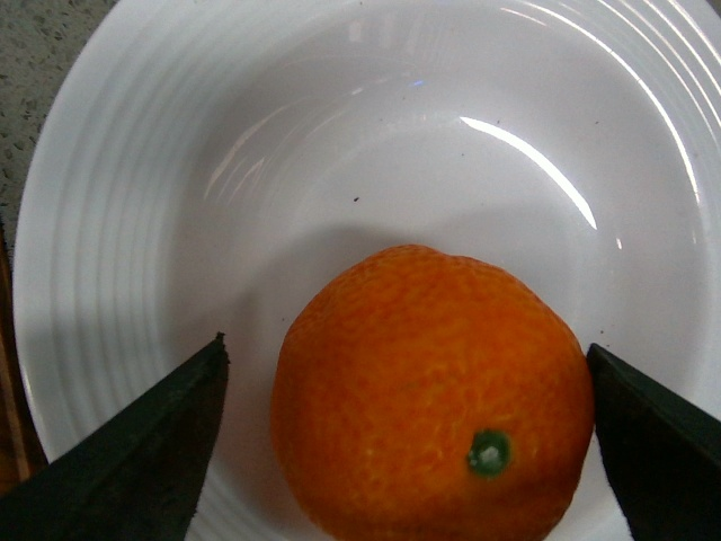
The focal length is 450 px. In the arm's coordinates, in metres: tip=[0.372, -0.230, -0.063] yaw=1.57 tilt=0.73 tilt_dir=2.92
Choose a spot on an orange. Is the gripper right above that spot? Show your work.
Orange: at (435, 390)
Going straight down, the gripper lands at: (405, 359)
Gap right in the image ~ -0.003 m
Gap up in the image ~ -0.005 m
Image right, in the arm's axes = (cos(yaw), sin(yaw)) = (cos(1.57), sin(1.57)) = (0.001, 1.000)
Image up, in the arm's axes = (-sin(yaw), cos(yaw)) = (-1.000, 0.001)
Move = gap right * image right + gap up * image up = -0.003 * (0.001, 1.000) + (-0.005) * (-1.000, 0.001) = (0.005, -0.003) m
New position = tip + move = (0.372, -0.230) + (0.005, -0.003) = (0.377, -0.233) m
Length of the move = sqrt(0.005**2 + (-0.003)**2) = 0.006 m
Lined up (within 0.02 m)? 0.006 < 0.02, so yes
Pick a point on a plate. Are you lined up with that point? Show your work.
Plate: at (148, 203)
Going straight down, the gripper lands at: (405, 359)
Gap right in the image ~ -0.061 m
Gap up in the image ~ 0.035 m
Image right, in the arm's axes = (cos(yaw), sin(yaw)) = (cos(1.57), sin(1.57)) = (0.001, 1.000)
Image up, in the arm's axes = (-sin(yaw), cos(yaw)) = (-1.000, 0.001)
Move = gap right * image right + gap up * image up = -0.061 * (0.001, 1.000) + 0.035 * (-1.000, 0.001) = (-0.035, -0.061) m
New position = tip + move = (0.372, -0.230) + (-0.035, -0.061) = (0.337, -0.291) m
Length of the move = sqrt((-0.035)**2 + (-0.061)**2) = 0.070 m
Lined up (within 0.02 m)? 0.070 >= 0.02, so no
